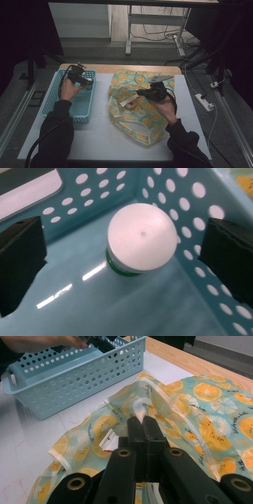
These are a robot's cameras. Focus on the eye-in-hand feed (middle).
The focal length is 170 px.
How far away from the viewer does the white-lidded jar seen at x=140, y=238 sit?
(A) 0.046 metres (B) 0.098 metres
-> B
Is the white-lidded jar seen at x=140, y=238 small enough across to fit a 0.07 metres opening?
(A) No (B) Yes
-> B
